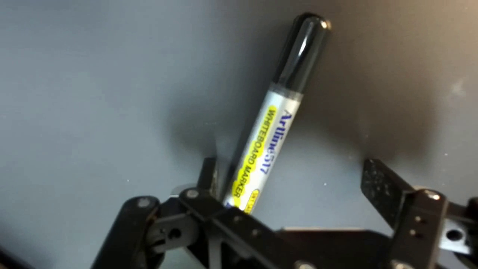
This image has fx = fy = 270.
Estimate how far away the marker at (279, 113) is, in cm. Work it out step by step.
Real size ≈ 1.9 cm
Edge pixels: (261, 105), (293, 119)
Size in pixels = √((293 - 261)² + (119 - 105)²) = 35 px
Distance from the camera = focal length · real size / size in pixels = 270 · 1.9 / 35 = 14.7 cm
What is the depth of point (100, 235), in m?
0.189
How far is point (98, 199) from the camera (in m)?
0.181
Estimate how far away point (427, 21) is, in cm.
13.8
